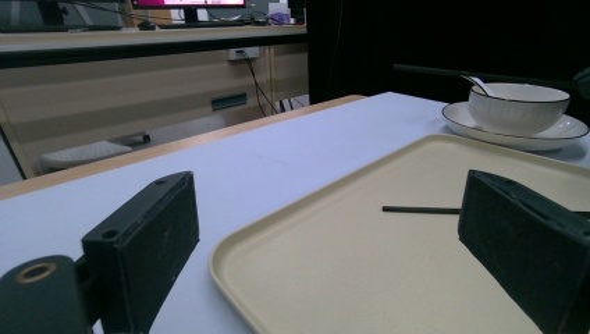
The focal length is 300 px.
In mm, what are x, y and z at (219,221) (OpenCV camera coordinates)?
(-71, 51, 280)

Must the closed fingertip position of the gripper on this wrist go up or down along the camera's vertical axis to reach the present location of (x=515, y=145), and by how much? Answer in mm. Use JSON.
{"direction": "up", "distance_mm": 35}

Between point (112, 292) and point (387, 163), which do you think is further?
point (387, 163)

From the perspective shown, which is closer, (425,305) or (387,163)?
(425,305)

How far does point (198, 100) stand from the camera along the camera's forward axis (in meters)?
1.438

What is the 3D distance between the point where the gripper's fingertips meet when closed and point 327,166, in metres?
0.264

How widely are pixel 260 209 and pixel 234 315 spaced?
11.8 centimetres

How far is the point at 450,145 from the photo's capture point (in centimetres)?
41.8

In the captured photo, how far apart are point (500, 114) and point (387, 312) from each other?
1.069 feet

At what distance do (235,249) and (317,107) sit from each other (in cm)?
49.6

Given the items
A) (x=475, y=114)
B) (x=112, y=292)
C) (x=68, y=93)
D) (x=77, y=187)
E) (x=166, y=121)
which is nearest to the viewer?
(x=112, y=292)

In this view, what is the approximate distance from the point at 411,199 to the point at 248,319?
199mm

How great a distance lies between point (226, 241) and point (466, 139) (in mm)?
348

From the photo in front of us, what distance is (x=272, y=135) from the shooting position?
475 millimetres

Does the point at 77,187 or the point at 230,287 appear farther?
the point at 77,187

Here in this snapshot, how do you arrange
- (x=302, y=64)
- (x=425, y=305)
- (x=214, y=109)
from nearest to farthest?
(x=425, y=305)
(x=214, y=109)
(x=302, y=64)

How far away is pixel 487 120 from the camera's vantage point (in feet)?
1.314

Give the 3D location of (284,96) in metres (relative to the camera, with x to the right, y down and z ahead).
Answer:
(-0.061, -0.401, 1.719)

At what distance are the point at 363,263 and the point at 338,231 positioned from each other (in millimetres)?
41

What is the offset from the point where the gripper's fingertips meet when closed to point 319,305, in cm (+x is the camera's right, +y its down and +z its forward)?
(0.6, 8.2, 8.2)

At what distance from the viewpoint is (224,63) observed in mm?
1443

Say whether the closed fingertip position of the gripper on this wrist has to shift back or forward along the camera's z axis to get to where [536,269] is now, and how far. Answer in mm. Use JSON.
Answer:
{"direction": "back", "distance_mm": 45}

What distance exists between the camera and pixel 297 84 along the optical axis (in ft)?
5.700

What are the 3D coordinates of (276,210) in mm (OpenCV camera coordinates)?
(-17, 39, 271)

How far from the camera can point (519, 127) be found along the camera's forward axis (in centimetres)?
38.3

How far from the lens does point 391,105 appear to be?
24.25 inches

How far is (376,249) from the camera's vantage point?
0.239 m
